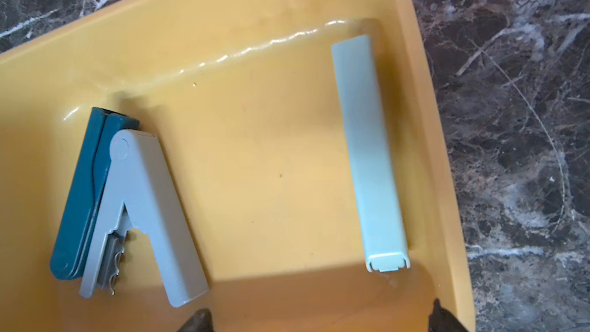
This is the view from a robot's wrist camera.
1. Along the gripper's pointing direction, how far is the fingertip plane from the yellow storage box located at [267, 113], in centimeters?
Around 16.5 centimeters
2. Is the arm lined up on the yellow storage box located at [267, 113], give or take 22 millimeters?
No
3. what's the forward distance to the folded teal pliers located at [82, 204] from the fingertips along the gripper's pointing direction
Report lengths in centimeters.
Around 14.1 centimeters
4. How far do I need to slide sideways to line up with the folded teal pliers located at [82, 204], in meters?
Left 0.204 meters
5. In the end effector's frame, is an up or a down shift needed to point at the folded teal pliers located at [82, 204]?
Down
